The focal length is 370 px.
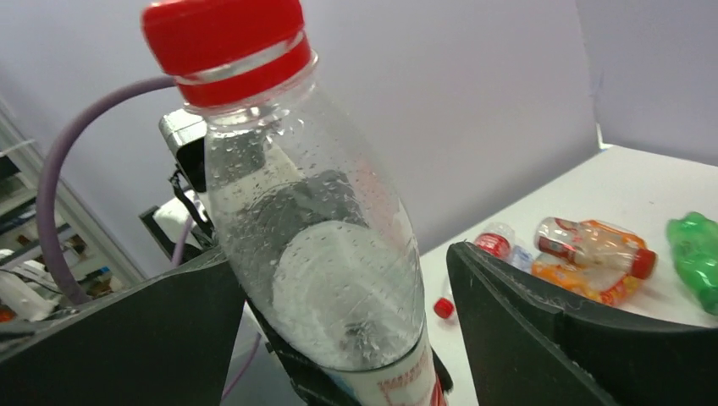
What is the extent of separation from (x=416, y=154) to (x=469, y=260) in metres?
0.664

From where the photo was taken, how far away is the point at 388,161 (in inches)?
29.85

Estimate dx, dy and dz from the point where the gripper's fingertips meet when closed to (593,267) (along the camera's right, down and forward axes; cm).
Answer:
(34.1, 7.5, 37.1)

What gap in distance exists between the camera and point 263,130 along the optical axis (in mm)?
94

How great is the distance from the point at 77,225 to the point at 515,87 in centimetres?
89.6

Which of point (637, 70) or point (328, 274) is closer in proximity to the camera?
point (328, 274)

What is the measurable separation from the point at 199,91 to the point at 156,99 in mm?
621

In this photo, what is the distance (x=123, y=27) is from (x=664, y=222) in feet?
3.052

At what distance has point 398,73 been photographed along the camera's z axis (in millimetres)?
704

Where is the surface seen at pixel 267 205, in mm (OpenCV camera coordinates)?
(-25, 1, 105)

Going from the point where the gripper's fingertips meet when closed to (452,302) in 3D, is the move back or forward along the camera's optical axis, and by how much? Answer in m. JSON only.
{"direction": "forward", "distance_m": 0.489}

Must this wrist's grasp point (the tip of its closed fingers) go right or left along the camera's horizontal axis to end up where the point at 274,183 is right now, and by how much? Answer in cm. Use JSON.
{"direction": "left", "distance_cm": 2.0}

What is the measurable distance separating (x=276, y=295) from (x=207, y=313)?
0.021 m

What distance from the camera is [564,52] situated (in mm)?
786

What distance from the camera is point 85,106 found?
1.944 ft

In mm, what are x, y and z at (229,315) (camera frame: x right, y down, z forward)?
(-43, 38, 124)

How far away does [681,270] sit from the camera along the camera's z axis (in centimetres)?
47.9

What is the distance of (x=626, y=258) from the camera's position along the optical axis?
491 millimetres

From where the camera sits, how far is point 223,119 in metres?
0.092

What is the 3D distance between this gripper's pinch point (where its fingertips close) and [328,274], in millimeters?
33

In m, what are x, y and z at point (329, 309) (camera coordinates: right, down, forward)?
(-0.009, 0.036, 0.123)

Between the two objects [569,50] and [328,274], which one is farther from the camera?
[569,50]

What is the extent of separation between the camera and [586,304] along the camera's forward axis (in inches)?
3.23

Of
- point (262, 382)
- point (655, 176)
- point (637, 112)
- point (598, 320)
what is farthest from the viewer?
point (637, 112)

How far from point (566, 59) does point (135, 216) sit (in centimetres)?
93.7

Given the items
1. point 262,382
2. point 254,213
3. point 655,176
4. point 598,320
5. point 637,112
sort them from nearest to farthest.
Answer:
point 598,320 < point 254,213 < point 262,382 < point 655,176 < point 637,112
